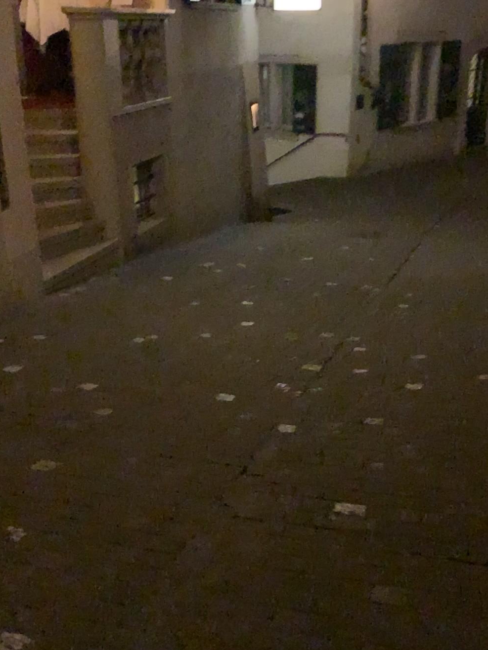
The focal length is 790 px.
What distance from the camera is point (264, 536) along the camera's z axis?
280cm

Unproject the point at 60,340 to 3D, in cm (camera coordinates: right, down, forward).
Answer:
(-115, 9, 500)

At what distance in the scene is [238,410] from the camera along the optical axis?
13.2 feet

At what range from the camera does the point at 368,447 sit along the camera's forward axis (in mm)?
3587

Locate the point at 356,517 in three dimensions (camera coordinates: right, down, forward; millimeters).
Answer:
(420, 720, 2931)

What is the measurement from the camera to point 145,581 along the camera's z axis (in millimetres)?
2505

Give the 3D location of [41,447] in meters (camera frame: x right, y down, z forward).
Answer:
(-0.88, 0.53, 3.46)

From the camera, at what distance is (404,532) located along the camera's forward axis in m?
2.81

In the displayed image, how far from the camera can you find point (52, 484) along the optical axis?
3.13 metres

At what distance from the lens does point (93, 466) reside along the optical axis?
3.32 meters

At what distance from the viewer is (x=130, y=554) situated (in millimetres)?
2657

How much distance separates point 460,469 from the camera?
3339 mm
